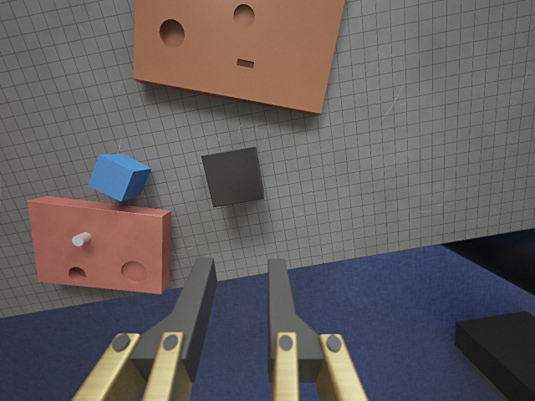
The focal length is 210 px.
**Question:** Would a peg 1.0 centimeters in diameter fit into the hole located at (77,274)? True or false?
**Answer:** true

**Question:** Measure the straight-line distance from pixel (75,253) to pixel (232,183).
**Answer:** roughly 20.6 centimeters

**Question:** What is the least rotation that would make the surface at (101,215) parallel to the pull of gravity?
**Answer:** roughly 90 deg

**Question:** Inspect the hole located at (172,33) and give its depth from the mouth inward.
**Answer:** roughly 0.7 centimeters

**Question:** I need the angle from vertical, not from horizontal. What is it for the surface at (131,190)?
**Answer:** roughly 0 deg

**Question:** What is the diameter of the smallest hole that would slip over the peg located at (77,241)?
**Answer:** roughly 1.2 centimeters

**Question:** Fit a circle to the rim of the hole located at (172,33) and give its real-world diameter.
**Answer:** roughly 2.4 centimeters

